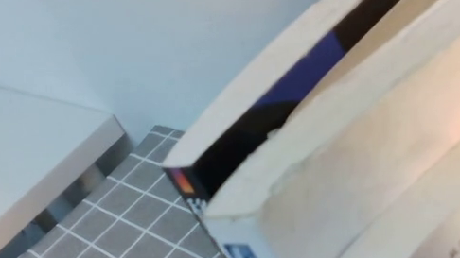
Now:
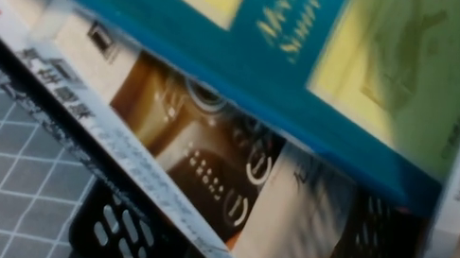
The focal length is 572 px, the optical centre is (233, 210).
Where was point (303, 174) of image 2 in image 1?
out of view
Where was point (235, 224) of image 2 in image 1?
out of view
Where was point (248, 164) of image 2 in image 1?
out of view
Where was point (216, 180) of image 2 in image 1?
out of view
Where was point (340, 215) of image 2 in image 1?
out of view
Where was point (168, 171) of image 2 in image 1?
out of view
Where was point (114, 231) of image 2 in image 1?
out of view
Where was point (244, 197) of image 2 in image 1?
out of view
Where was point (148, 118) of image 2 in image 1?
out of view
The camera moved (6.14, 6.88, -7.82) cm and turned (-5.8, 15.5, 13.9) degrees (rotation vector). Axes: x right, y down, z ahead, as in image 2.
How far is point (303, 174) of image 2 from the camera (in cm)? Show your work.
Same point in image 1: out of view, so can't triangulate
Depth ≈ 32.9 cm
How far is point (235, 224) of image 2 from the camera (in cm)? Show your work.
Same point in image 1: out of view, so can't triangulate
Depth ≈ 28.0 cm
